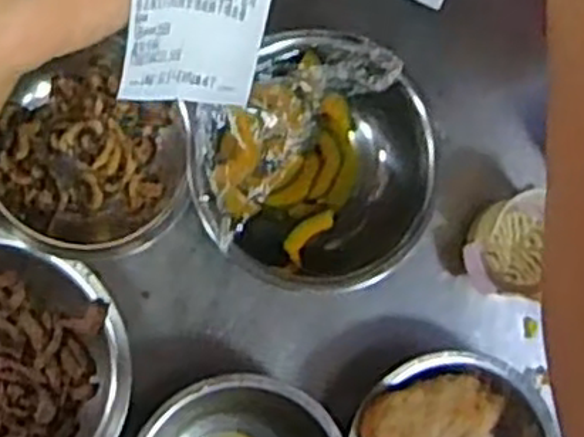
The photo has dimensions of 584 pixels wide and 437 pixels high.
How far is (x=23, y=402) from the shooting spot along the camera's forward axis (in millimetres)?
620

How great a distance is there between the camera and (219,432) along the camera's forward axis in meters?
0.681

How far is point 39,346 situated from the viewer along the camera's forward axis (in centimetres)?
63.4

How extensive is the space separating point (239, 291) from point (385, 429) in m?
0.149

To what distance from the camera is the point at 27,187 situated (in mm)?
628

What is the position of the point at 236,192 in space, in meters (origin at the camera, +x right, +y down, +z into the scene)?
(-0.042, -0.019, 0.658)

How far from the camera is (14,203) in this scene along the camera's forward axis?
63.1 cm

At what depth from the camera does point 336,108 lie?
2.351ft

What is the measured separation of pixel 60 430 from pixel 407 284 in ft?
0.985

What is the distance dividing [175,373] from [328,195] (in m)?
0.186

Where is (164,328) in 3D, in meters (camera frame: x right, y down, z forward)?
(-0.100, 0.085, 0.687)

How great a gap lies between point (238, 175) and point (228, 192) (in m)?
0.015

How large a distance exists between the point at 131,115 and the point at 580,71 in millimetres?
412

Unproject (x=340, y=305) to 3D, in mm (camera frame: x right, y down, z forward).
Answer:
(36, 69, 721)

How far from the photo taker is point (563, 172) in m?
0.333

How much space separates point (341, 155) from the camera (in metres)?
0.721

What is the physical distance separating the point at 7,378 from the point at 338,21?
0.385 metres

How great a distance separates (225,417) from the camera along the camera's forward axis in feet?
2.204
